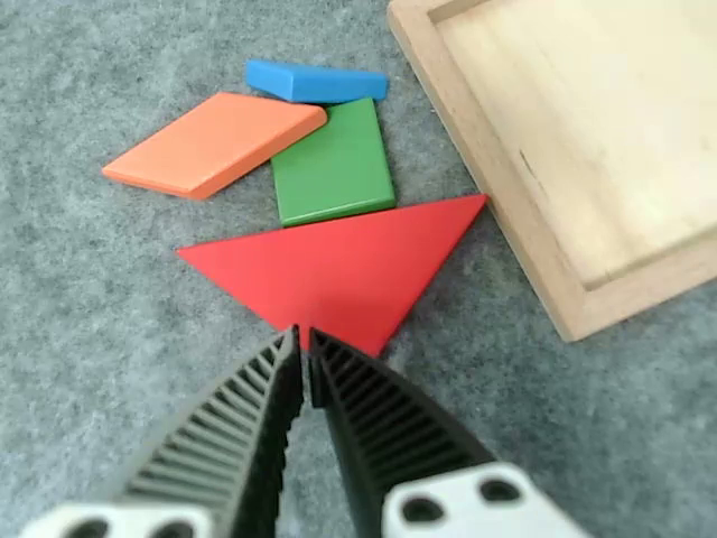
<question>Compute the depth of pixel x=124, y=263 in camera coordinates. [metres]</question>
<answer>0.168 m</answer>
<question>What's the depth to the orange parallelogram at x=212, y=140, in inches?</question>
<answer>6.4 in</answer>
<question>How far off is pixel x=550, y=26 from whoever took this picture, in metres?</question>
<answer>0.171 m</answer>
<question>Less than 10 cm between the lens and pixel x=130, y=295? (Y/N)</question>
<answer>N</answer>
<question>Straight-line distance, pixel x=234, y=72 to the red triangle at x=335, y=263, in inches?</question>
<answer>3.3 in</answer>
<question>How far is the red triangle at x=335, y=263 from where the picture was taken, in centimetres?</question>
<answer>15.0 cm</answer>
